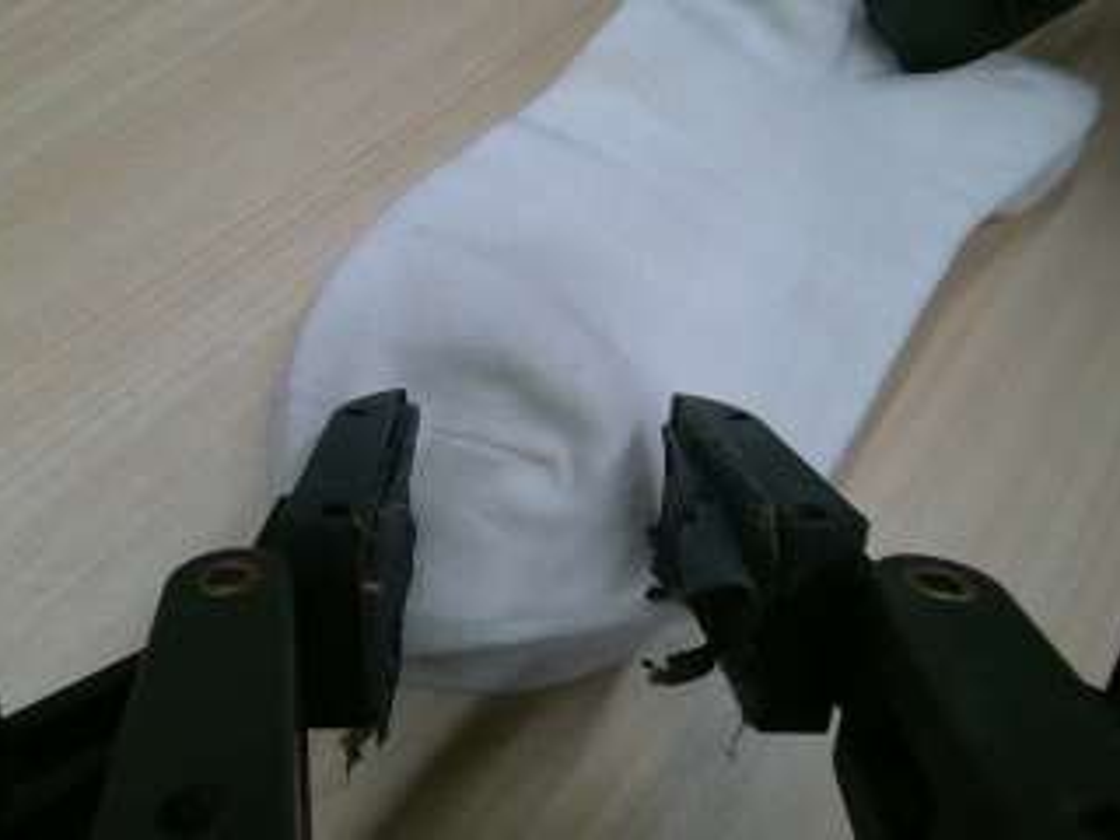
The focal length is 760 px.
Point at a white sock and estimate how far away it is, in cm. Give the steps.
Location: (645, 278)
Endpoints: (502, 122), (830, 467)
Size in the image = √((830 − 502)² + (467 − 122)²) = 476 px
Actual size ≈ 8.0 cm
Depth = focal length × actual size ÷ size in the image = 760 × 8.0 ÷ 476 = 12.8 cm
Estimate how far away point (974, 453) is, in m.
0.132
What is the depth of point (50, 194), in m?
0.133
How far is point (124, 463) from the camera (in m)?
0.114
